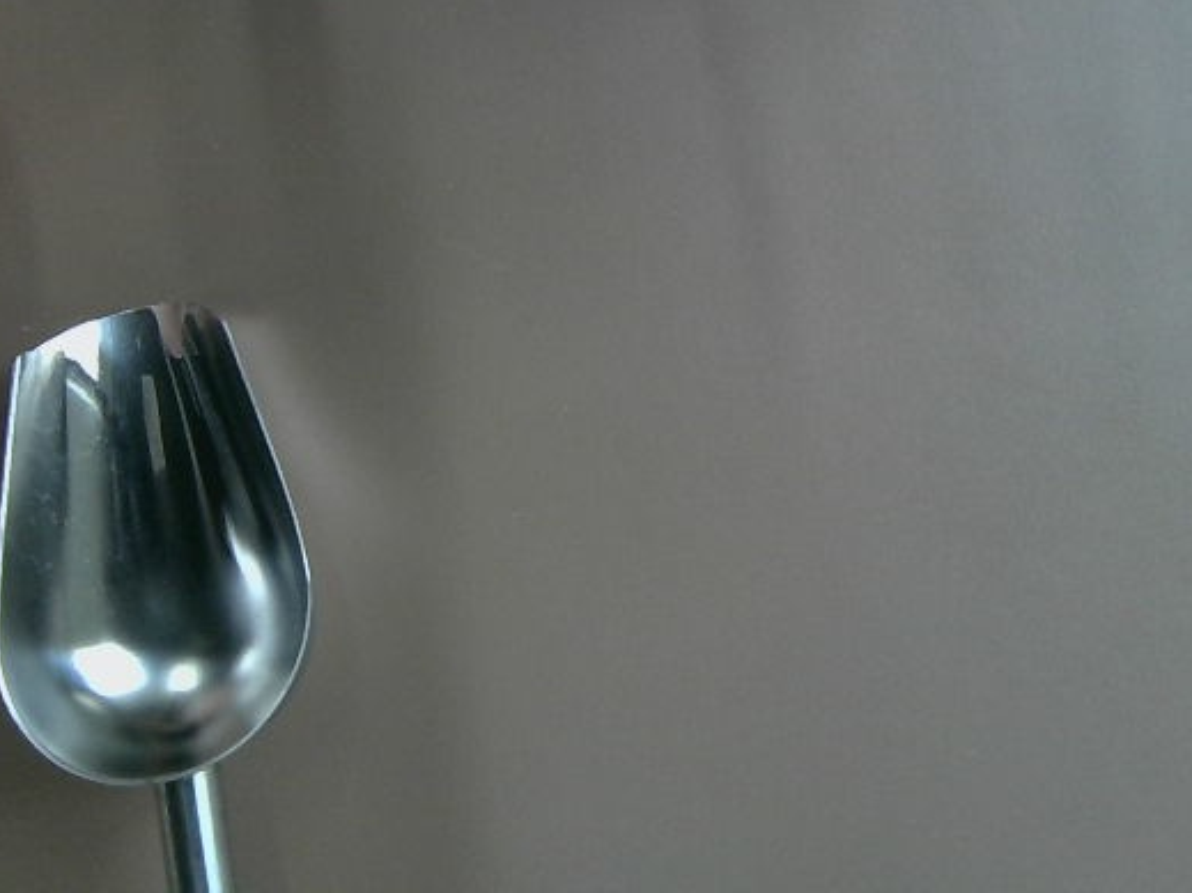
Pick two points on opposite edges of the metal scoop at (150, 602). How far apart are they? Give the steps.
Actual size ~ 14.5 cm
Endpoints: (138, 783), (172, 309)
Apparent size = sqrt((172 - 138)**2 + (783 - 309)**2) = 475 px
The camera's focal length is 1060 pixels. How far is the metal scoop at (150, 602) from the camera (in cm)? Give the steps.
Depth = focal length * actual size / apparent size = 1060 * 14.5 / 475 = 32.4 cm
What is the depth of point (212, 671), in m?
0.33
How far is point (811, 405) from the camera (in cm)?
35.8
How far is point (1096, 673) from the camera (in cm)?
35.5
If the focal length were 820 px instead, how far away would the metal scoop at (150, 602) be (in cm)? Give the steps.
Depth = focal length * actual size / apparent size = 820 * 14.5 / 475 = 25.0 cm
